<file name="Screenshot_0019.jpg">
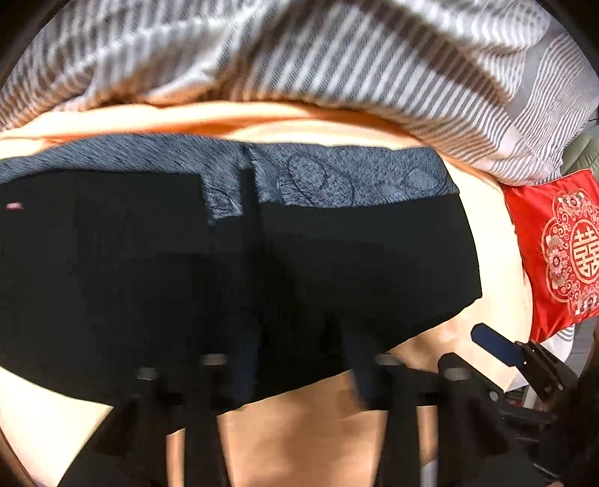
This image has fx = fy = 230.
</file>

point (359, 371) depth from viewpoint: 7.3 cm
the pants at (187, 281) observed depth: 13.5 cm
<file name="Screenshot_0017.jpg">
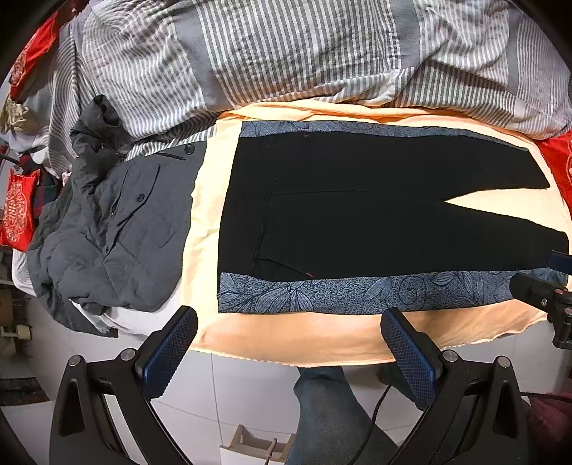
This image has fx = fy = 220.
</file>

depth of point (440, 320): 30.0 cm
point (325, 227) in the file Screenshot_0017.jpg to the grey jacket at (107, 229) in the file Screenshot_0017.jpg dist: 53.3 cm
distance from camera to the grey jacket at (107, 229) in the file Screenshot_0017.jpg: 43.1 cm
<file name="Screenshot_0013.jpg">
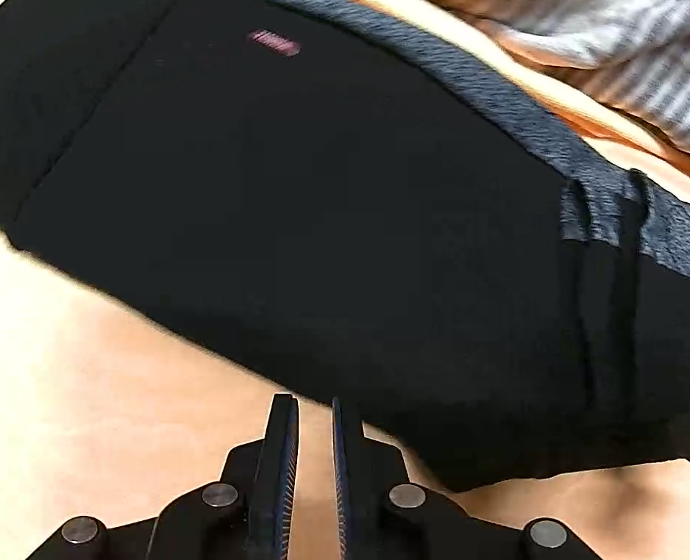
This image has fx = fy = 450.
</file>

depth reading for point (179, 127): 18.3 cm
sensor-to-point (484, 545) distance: 6.6 cm
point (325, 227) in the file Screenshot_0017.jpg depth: 34.2 cm
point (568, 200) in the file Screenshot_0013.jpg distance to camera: 24.2 cm
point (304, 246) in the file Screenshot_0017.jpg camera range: 33.6 cm
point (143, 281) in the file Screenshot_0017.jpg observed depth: 37.4 cm
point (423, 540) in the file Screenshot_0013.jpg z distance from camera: 6.6 cm
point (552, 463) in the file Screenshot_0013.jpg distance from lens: 19.7 cm
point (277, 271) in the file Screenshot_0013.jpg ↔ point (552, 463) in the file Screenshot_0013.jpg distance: 16.2 cm
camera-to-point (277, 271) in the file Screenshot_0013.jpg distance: 18.3 cm
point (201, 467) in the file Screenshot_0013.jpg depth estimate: 16.3 cm
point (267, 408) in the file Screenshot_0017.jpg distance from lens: 78.8 cm
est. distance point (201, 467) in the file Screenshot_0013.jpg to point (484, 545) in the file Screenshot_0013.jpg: 13.0 cm
